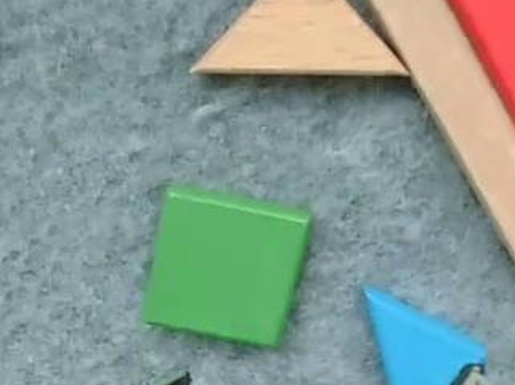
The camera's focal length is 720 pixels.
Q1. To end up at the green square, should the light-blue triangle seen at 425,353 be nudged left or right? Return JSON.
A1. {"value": "left"}

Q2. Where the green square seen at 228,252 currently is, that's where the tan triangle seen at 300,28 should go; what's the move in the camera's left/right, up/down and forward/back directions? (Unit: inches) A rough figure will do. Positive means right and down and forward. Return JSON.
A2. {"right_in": -1, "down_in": 2, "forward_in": 1}

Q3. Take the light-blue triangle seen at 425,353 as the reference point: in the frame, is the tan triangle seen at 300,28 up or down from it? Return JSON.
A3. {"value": "up"}

